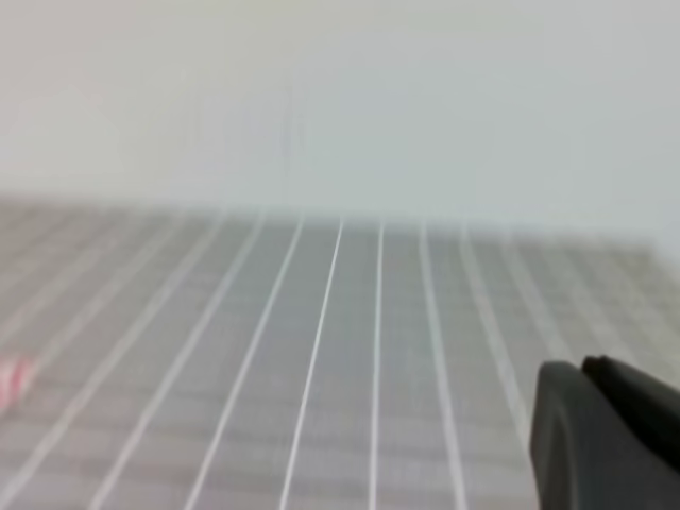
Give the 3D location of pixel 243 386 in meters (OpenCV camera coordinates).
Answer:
(-0.056, 0.075, 0.427)

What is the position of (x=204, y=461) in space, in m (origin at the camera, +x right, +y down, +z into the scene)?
(-0.068, 0.104, 0.358)

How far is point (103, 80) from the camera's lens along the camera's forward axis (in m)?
0.679

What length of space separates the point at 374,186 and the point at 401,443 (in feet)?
1.238

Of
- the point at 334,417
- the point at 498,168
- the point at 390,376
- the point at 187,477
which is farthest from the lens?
the point at 498,168

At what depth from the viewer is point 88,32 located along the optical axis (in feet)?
2.150

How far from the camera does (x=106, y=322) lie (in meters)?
0.492

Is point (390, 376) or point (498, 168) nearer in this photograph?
point (390, 376)

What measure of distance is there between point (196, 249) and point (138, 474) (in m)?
0.310

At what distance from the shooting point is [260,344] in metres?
0.475

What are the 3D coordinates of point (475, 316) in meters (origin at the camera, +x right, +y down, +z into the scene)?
(0.122, 0.036, 0.536)

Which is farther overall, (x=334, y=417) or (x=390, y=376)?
(x=390, y=376)

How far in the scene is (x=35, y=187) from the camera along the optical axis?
741mm

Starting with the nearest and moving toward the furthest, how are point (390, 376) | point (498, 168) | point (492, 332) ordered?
point (390, 376) < point (492, 332) < point (498, 168)

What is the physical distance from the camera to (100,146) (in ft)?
2.354

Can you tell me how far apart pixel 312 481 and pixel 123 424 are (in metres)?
0.119

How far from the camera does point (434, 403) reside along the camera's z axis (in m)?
0.423

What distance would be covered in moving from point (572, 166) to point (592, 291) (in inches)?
5.90

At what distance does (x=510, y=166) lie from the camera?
67.9 centimetres

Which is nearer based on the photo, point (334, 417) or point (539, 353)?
point (334, 417)

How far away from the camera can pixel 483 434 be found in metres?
0.398

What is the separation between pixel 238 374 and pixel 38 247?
0.285 metres

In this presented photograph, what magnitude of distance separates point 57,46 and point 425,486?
1.876 ft
